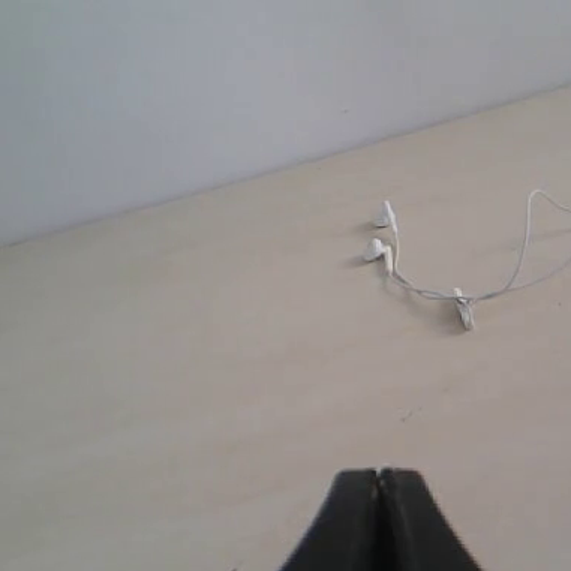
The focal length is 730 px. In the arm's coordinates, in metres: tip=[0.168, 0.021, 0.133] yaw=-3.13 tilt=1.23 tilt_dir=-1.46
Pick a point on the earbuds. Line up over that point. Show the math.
Earbuds: pixel (378, 246)
Going straight down, the gripper lands: below the image
Error right in the image ~ -0.053 m
Error up in the image ~ 0.351 m
Image right, in the arm's axes = (cos(yaw), sin(yaw)) = (cos(-3.13), sin(-3.13)) = (-1.000, -0.012)
Image up, in the arm's axes = (-sin(yaw), cos(yaw)) = (0.012, -1.000)
Move = error right * image right + error up * image up = -0.053 * (-1.000, -0.012) + 0.351 * (0.012, -1.000) = (0.057, -0.350) m
Target = tip + move = (0.168, 0.021) + (0.057, -0.350) = (0.225, -0.329) m
Distance to move = sqrt(0.057**2 + (-0.350)**2) = 0.355 m
Lined up to begin with (within 0.02 m)? 0.355 >= 0.02, so no
